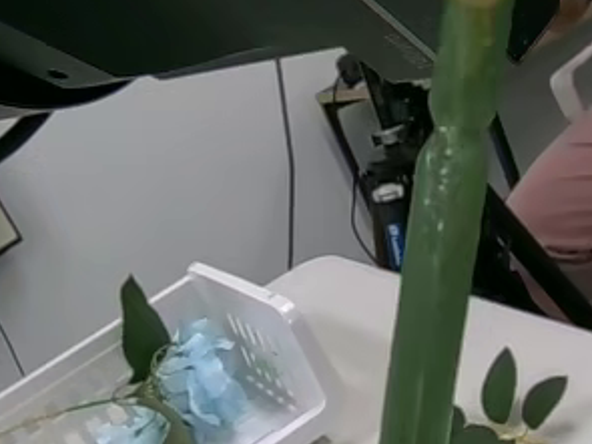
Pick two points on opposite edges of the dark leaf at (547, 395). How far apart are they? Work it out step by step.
Real span ≈ 4.0 cm
Edges: (524, 419), (565, 378)
Span in the image = √((565 - 524)² + (419 - 378)²) = 58 px
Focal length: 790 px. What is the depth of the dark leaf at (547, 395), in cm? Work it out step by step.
Depth = focal length × real span / span in the image = 790 × 4.0 / 58 = 54.5 cm
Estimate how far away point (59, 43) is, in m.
0.123
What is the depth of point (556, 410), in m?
0.570
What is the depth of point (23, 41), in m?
0.122
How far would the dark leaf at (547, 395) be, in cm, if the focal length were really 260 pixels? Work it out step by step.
Depth = focal length × real span / span in the image = 260 × 4.0 / 58 = 17.9 cm
